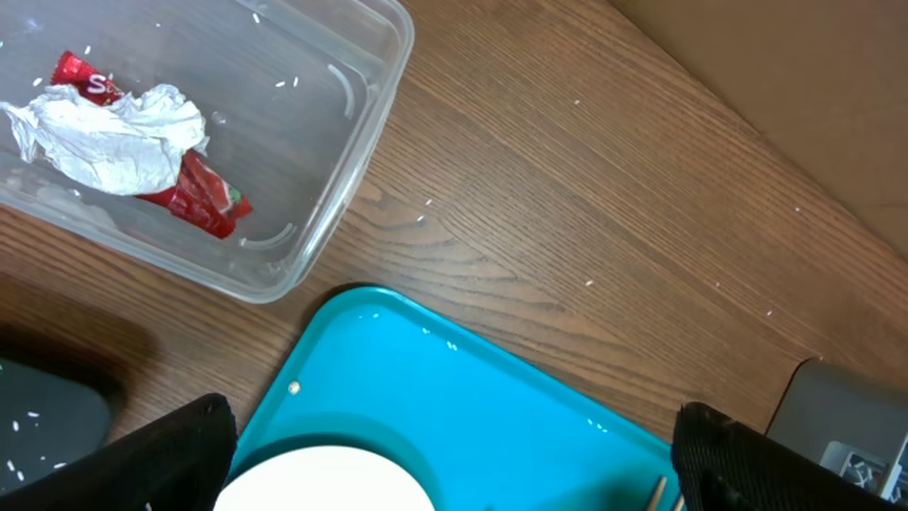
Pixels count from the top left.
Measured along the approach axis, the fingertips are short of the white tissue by 20cm.
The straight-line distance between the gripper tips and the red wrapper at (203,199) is 27cm.
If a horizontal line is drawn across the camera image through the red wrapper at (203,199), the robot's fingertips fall below it.
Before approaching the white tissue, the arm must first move 20cm left and 1cm up.
